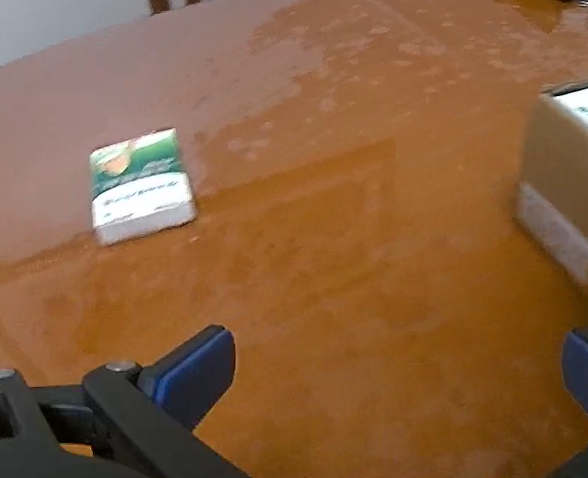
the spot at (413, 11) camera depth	58.7 centimetres
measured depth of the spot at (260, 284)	32.8 centimetres
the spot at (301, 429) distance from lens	26.3 centimetres
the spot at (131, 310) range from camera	32.1 centimetres
